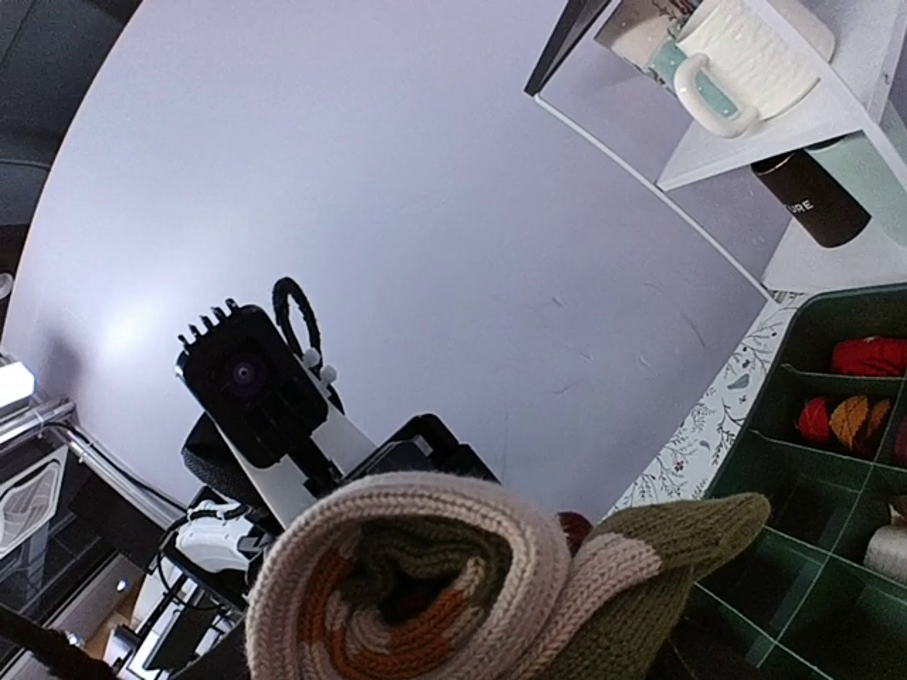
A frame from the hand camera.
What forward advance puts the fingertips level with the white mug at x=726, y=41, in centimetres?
Approximately 24.0 centimetres.
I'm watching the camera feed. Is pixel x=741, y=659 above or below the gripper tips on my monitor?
In the picture, pixel x=741, y=659 is below the gripper tips.
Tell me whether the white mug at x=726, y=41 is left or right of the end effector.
Confirmed: right.
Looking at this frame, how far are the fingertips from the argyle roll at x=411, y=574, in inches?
1.3 inches from the fingertips.
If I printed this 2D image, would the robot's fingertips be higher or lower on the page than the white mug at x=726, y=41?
In the 2D image, the robot's fingertips appear lower than the white mug at x=726, y=41.
